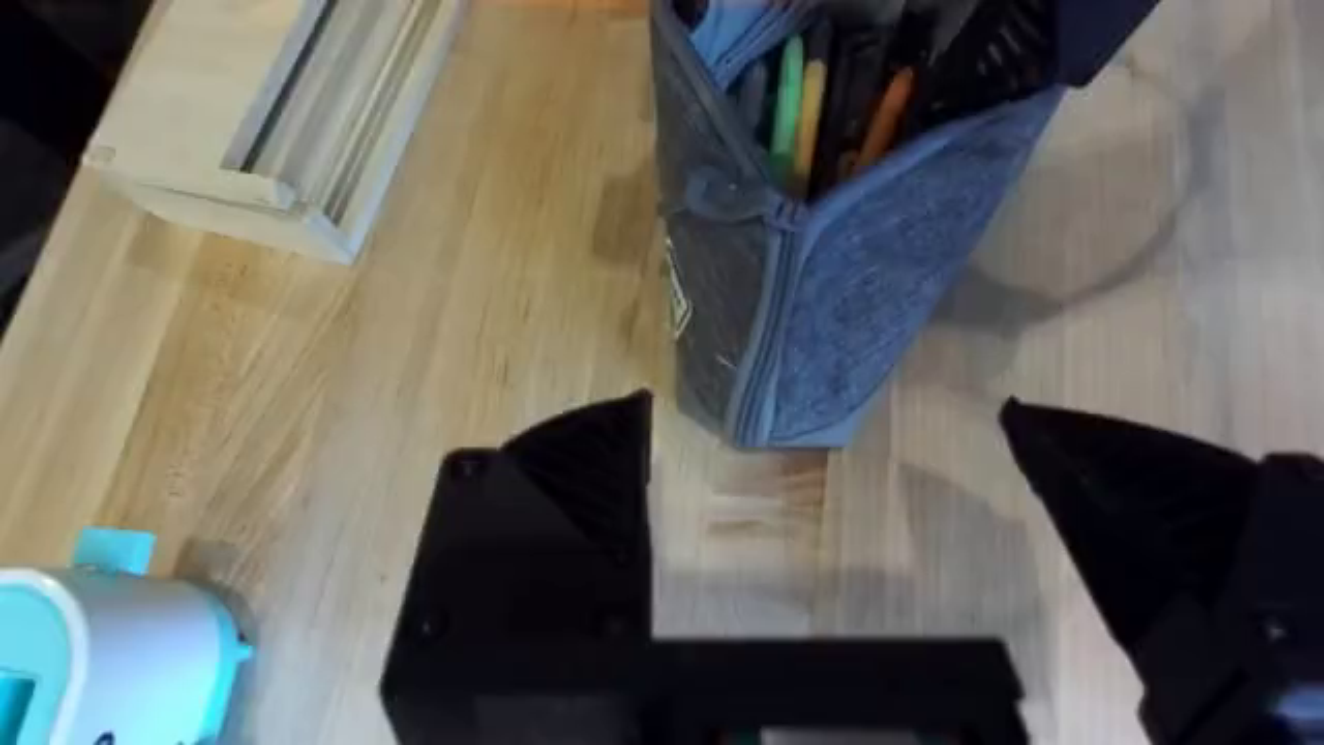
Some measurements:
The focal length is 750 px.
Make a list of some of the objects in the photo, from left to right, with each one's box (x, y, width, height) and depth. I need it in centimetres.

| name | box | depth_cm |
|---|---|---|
| white and turquoise container | [0, 528, 252, 217] | 23.7 |
| wooden box | [85, 0, 378, 263] | 34.8 |
| green pen | [770, 35, 35, 151] | 32.5 |
| yellow pen | [790, 19, 42, 178] | 33.4 |
| orange pen | [852, 66, 64, 110] | 32.5 |

